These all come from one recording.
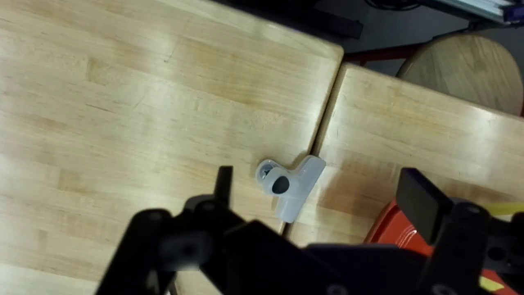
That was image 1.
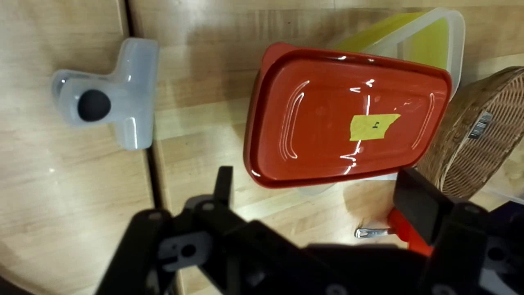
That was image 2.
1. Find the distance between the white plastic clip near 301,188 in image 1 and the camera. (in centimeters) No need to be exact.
34 cm
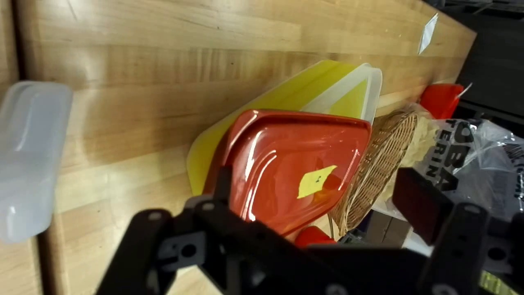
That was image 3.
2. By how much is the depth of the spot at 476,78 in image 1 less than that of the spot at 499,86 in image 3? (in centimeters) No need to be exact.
66 cm
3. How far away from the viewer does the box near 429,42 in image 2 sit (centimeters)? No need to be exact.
34 cm
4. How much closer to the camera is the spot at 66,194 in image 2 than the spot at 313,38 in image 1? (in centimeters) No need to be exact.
10 cm
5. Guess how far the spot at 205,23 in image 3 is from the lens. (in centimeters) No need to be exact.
22 cm
